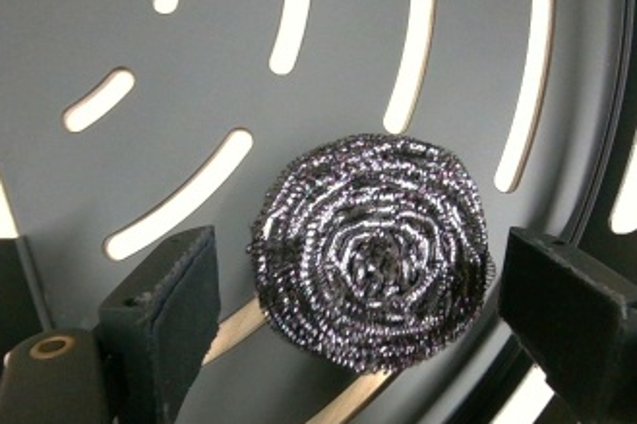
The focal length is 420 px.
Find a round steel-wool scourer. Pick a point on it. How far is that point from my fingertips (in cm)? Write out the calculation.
Where the fingertips would meet: at (361, 250), depth ≈ 11.2 cm
Round steel-wool scourer: at (368, 250), depth ≈ 9.2 cm
Forward = object depth − fingertip depth = 9.2 − 11.2 = -2.0 cm
Right of the fingertips ≈ 0.0 cm
Down from the fingertips ≈ -0.1 cm
Straight-line distance = √(forward² + right² + down²) = √((-2.0)² + 0.0² + (-0.1)²) = 2.0 cm
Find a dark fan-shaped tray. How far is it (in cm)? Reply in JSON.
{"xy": [39, 72], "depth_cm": 12.9}
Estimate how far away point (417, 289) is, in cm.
9.3
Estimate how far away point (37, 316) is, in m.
0.124
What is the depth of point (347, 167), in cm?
9.5
